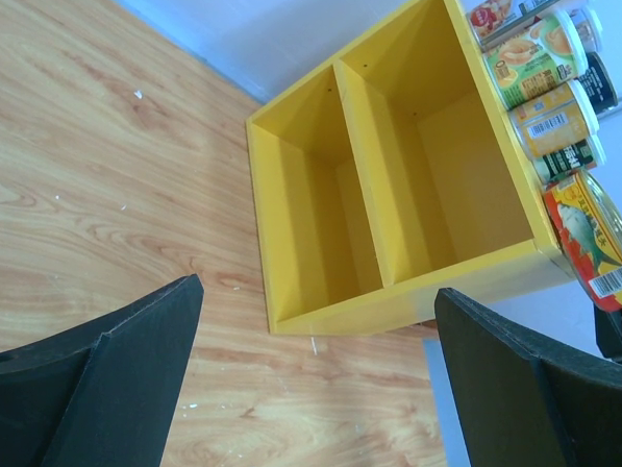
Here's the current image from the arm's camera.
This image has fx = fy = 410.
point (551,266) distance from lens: 0.42 m
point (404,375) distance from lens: 0.77 m
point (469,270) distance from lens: 0.38 m
